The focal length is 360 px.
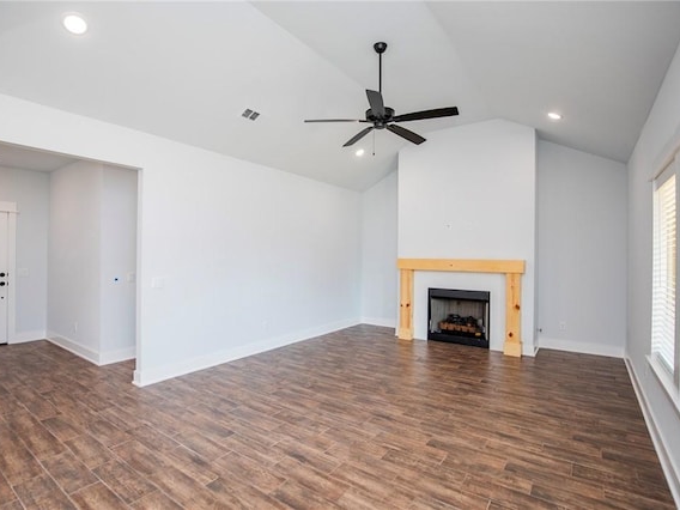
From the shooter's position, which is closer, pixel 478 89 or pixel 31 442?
pixel 31 442

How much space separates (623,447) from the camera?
9.31 feet

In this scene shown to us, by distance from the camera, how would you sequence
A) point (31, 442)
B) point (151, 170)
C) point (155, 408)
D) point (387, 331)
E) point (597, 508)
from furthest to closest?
point (387, 331) → point (151, 170) → point (155, 408) → point (31, 442) → point (597, 508)

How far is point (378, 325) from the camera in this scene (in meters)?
7.56

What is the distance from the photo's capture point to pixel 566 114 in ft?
14.1

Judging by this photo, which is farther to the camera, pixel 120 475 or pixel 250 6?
pixel 250 6

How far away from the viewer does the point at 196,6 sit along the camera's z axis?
2.74m

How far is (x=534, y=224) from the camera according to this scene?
214 inches

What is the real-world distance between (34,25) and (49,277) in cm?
496

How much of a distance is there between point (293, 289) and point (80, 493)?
13.6 feet

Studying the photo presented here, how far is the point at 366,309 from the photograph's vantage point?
7.78 m

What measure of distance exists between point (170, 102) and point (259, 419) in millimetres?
3256

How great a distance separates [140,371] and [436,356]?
3879 millimetres

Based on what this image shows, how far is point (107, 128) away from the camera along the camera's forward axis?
3640mm

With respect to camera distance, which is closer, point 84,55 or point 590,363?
point 84,55

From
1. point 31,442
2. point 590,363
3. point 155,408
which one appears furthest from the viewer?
point 590,363

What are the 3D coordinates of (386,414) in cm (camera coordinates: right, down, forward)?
(42, 148, 335)

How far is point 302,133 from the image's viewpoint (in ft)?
16.3

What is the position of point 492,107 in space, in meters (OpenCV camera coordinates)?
(2.10, -2.04, 5.04)

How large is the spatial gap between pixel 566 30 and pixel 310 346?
493 cm

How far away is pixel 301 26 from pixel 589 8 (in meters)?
2.16

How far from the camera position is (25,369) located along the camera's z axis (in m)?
4.50

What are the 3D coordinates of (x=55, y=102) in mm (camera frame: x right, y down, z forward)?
(-2579, -1383, 3177)
